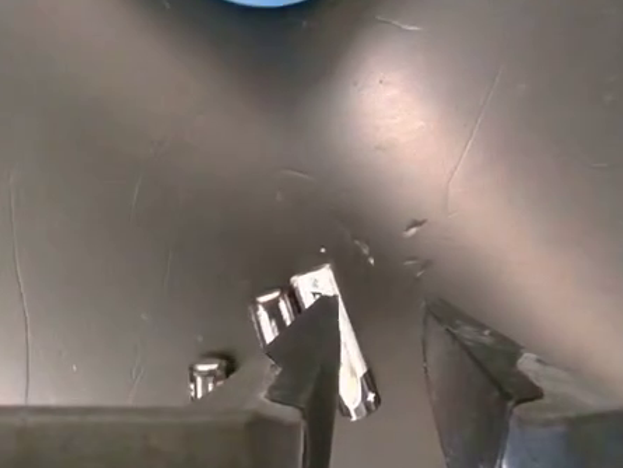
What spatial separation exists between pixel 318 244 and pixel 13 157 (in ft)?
0.34

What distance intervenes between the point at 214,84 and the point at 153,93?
20 mm

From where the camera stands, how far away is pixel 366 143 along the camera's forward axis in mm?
143

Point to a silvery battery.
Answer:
(347, 338)

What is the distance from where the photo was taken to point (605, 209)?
0.14 metres

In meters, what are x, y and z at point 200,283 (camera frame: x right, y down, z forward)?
(-0.036, 0.016, 0.150)

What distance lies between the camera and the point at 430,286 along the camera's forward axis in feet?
0.48

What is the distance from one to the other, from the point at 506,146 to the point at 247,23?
0.297ft

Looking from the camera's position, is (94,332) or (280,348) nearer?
(280,348)

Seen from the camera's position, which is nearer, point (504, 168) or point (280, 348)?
point (280, 348)

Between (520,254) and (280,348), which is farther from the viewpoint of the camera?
(520,254)

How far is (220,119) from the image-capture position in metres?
0.15

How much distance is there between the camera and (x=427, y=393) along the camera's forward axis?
14.8 centimetres

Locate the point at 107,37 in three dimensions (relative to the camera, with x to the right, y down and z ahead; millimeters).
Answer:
(-65, -62, 147)

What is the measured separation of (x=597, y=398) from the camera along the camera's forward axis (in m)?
0.06

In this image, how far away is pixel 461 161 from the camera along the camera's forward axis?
142 mm

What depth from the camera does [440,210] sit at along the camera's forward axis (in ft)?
0.47

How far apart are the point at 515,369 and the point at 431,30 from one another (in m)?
0.11
